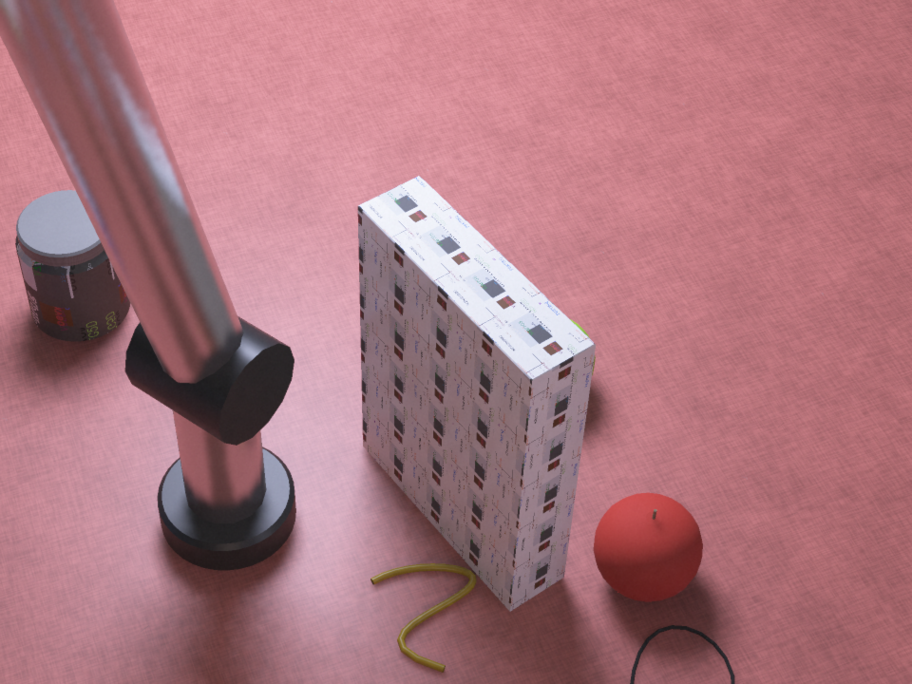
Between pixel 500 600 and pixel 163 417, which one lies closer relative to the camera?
pixel 500 600

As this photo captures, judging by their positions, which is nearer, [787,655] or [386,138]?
[787,655]

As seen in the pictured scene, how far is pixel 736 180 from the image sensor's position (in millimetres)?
1657

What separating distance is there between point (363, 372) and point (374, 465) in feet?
0.331

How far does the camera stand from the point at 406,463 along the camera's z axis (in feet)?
4.486

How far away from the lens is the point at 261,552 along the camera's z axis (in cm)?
134.0

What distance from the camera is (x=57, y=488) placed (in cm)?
139.4

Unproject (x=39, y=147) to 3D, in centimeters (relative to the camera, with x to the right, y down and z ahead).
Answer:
(-40.5, -18.9, 166.0)

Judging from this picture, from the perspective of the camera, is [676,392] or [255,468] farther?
[676,392]

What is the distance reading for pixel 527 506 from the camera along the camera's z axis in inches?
48.46

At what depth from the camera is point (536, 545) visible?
1282 mm

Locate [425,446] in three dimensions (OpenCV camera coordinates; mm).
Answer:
(-24, 81, 1319)

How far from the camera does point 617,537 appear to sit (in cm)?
129.6

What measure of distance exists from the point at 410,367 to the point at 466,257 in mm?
121

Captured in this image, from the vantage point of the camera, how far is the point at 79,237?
1429 mm

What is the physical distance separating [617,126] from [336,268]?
1.105ft

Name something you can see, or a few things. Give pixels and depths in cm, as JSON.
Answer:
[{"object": "jar", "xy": [67, 270], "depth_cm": 142.8}]

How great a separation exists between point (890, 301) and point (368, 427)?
50.5cm
